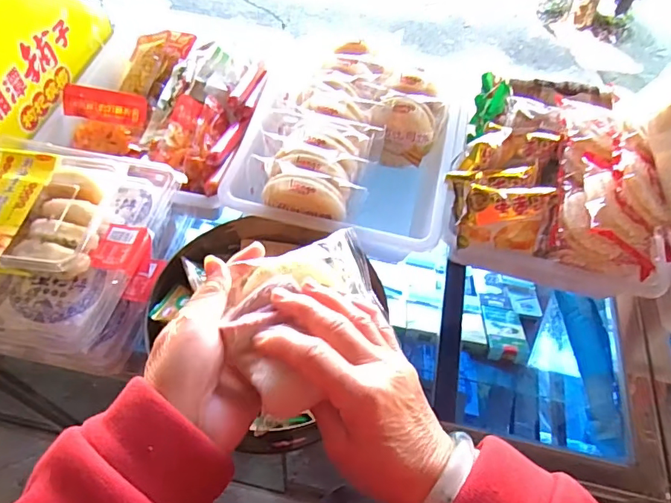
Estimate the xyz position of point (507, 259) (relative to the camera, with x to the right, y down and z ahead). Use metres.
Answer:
(0.189, 0.008, 0.526)

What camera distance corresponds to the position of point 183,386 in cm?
25.5

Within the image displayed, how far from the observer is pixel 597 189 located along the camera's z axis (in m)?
0.472

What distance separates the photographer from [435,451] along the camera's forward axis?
0.267m

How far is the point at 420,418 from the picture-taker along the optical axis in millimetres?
273

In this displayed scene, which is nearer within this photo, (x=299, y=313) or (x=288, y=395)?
(x=288, y=395)

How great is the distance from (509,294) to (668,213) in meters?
0.331

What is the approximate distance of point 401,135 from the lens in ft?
2.000

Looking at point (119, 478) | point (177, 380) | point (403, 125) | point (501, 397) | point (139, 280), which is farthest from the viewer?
point (501, 397)

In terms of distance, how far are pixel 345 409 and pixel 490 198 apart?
11.76 inches

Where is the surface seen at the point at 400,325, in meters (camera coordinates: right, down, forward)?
(0.093, 0.106, 0.682)

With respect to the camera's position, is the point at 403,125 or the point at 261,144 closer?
the point at 261,144

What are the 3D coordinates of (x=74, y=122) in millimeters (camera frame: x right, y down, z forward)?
(-329, -163, 593)

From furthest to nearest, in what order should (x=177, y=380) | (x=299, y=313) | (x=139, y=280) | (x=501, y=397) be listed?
(x=501, y=397) → (x=139, y=280) → (x=299, y=313) → (x=177, y=380)

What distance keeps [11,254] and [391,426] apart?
12.59 inches

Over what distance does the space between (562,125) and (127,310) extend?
521mm

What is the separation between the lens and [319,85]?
604 millimetres

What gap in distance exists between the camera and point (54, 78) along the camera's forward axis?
0.599m

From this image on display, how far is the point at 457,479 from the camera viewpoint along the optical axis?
0.849 ft

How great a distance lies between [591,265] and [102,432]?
0.480 meters

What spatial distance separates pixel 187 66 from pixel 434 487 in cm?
62.1

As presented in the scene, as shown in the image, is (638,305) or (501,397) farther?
(501,397)

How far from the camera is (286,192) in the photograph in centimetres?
50.4
